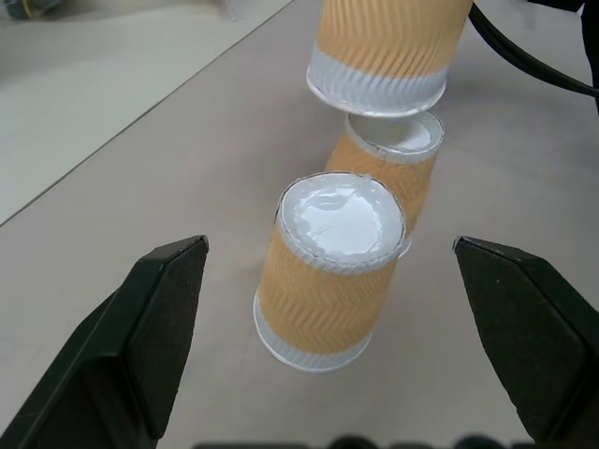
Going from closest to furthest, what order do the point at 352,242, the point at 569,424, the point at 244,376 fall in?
the point at 569,424 < the point at 352,242 < the point at 244,376

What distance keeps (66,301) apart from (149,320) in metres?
0.181

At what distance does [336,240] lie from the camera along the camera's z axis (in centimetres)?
14.3

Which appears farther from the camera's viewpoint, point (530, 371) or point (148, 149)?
point (148, 149)

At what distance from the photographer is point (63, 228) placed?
0.240 metres

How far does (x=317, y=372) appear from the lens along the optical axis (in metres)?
0.196

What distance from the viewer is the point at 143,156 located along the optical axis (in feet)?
0.952

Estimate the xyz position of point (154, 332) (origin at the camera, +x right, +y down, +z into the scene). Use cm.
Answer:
(-2.6, 1.9, 6.6)

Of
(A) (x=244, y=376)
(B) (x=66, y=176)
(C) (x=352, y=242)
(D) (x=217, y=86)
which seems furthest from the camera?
(D) (x=217, y=86)

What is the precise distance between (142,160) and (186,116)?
0.065 meters

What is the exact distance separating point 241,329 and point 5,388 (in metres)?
0.117

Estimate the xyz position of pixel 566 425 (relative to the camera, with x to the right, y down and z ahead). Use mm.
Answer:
(46, 35, 63)

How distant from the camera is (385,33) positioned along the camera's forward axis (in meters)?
0.148

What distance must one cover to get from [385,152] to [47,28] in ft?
1.396

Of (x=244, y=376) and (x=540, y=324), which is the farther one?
(x=244, y=376)

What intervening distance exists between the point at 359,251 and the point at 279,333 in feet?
0.231

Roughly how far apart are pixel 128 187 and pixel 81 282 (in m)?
0.081

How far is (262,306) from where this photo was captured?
0.187 meters

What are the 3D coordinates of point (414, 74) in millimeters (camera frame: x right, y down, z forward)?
(50, -67, 160)

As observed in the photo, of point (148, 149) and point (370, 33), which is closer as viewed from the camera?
point (370, 33)

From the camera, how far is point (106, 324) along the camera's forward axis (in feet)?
0.202

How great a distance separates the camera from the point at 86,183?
0.875ft

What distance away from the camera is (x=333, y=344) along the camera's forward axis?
17.7 centimetres
